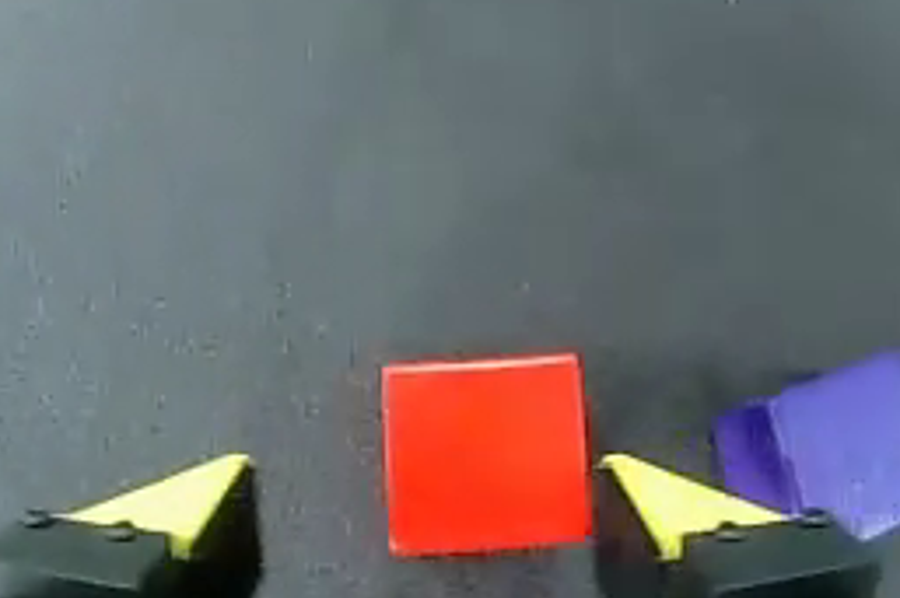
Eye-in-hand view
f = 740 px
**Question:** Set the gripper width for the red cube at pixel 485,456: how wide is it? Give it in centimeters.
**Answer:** 3.1 cm, roughly.

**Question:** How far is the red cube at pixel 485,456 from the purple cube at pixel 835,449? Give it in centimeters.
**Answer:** Looks like 5.9 cm.

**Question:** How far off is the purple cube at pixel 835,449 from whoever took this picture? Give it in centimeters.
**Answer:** Looks like 10.6 cm.

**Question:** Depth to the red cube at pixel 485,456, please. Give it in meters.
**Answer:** The depth is 0.106 m.

